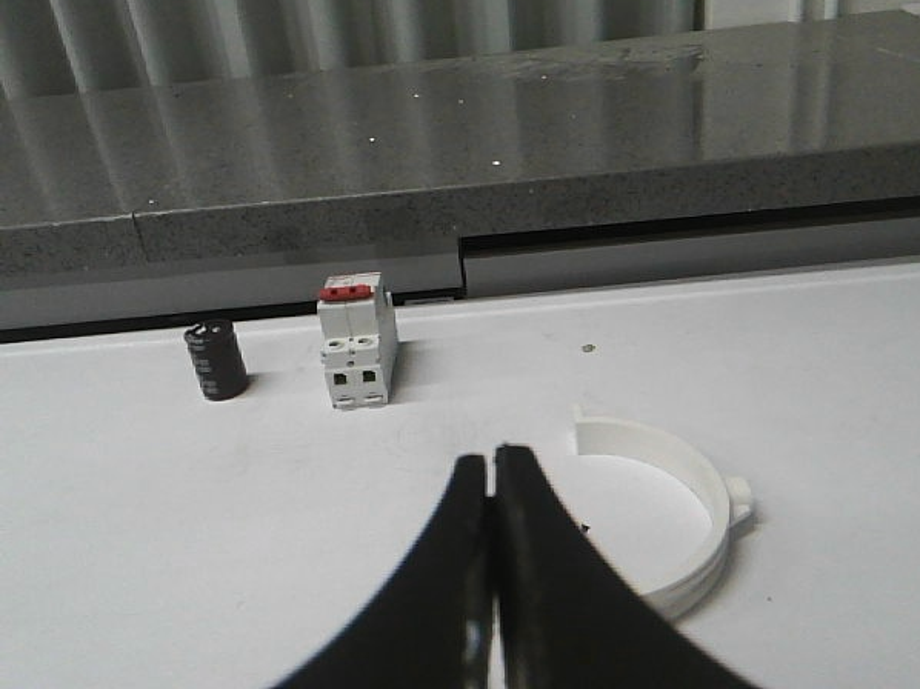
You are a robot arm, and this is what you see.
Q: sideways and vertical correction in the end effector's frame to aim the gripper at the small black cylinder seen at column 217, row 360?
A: To center the small black cylinder seen at column 217, row 360 on the tool axis, the gripper moves 176mm to the left and 133mm down.
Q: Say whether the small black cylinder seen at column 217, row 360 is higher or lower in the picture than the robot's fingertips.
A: The small black cylinder seen at column 217, row 360 is higher in the picture.
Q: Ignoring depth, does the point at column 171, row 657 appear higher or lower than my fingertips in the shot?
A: The point at column 171, row 657 is lower in the shot.
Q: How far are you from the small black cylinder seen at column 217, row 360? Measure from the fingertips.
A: About 405mm from the small black cylinder seen at column 217, row 360.
